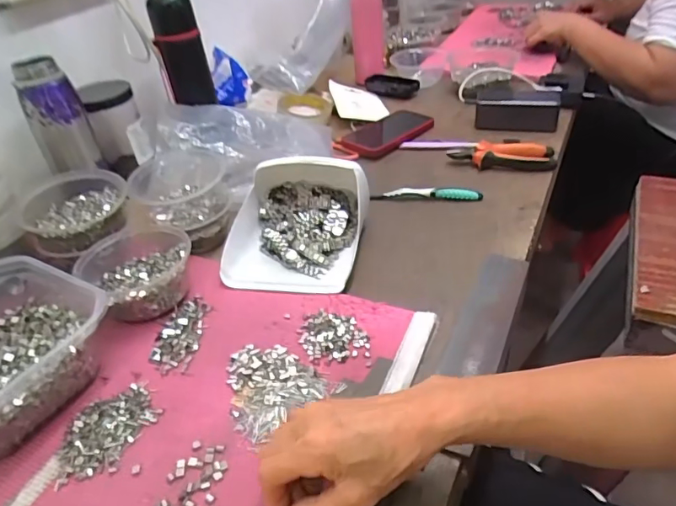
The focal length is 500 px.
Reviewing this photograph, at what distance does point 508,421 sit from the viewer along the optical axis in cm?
32.7

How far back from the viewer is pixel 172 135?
0.68 metres

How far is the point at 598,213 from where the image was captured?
3.511ft

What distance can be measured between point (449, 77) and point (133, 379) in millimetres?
827

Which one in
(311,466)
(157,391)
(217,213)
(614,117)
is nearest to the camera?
(311,466)

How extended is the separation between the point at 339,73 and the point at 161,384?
0.94 metres

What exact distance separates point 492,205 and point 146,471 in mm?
491

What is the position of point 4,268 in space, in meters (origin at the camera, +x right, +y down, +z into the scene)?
(-0.326, 0.015, 0.504)

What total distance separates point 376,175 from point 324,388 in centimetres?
39.5

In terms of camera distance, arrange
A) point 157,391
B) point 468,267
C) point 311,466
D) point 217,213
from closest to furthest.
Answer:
point 311,466
point 157,391
point 468,267
point 217,213

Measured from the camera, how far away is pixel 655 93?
87.4cm

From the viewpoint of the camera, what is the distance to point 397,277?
1.809ft

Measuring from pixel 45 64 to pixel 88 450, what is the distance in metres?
0.46

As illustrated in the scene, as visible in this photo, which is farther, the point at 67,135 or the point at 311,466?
the point at 67,135

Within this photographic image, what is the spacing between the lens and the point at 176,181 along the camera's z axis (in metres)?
0.67

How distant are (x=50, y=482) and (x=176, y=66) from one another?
0.58 meters

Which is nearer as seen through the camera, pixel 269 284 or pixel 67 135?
pixel 269 284

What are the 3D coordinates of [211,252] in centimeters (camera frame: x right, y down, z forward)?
(-15.9, -0.1, 63.6)

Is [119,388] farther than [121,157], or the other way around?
[121,157]

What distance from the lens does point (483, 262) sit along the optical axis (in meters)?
0.56

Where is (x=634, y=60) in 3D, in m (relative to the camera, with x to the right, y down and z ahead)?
(0.602, -0.392, 0.988)

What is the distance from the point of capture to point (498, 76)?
91.1 centimetres

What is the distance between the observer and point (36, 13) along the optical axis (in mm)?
656
